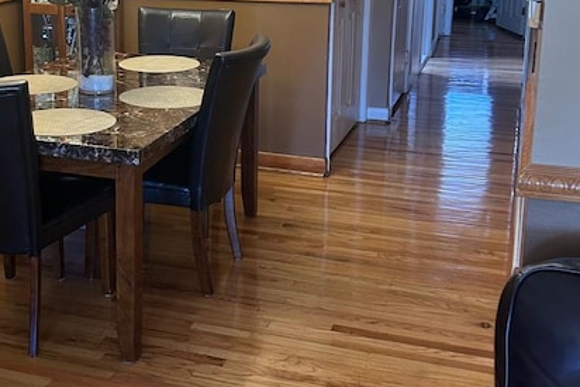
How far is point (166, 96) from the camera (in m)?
3.246
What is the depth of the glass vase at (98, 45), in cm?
329.7
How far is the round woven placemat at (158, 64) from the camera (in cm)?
387.1
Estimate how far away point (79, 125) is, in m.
2.879
